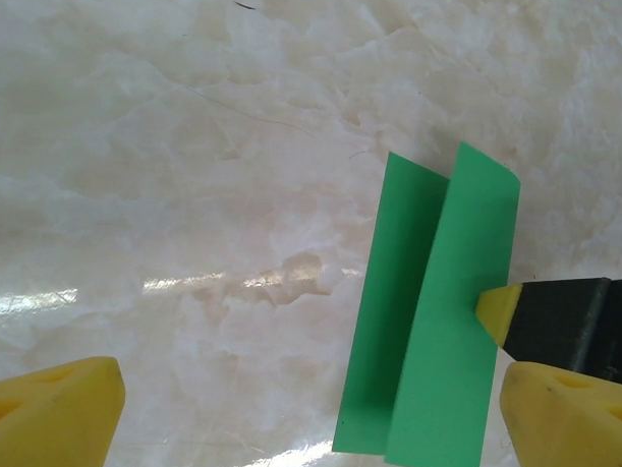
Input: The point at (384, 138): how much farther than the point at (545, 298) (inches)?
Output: The difference in camera distance, the point at (384, 138) minus the point at (545, 298), is 3.1 inches.
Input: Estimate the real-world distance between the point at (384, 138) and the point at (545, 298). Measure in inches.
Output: The vector from the point at (384, 138) to the point at (545, 298) has a length of 5.4 inches.
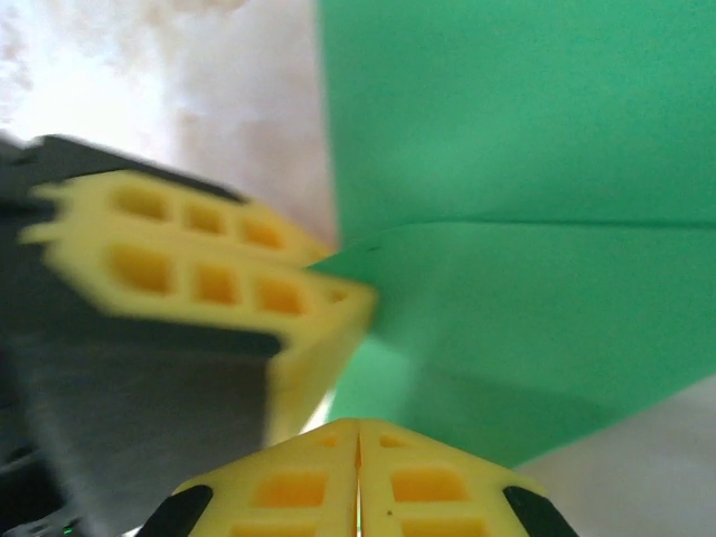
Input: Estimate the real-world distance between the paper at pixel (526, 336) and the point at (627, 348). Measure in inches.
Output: The vector from the paper at pixel (526, 336) to the point at (627, 348) has a length of 0.6 inches.
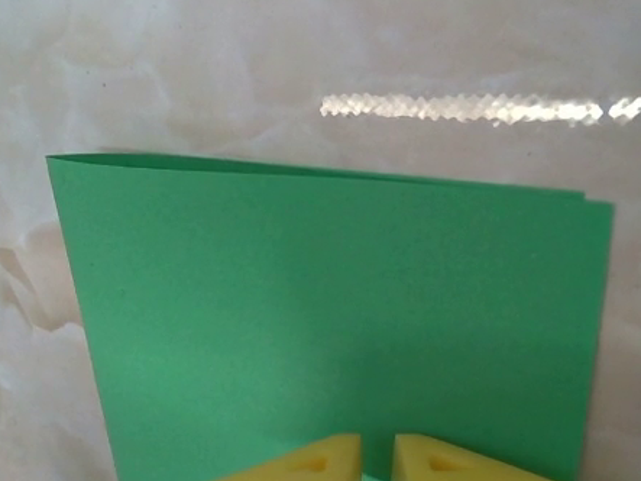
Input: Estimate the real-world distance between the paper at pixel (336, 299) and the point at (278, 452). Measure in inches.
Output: The vector from the paper at pixel (336, 299) to the point at (278, 452) has a length of 1.4 inches.
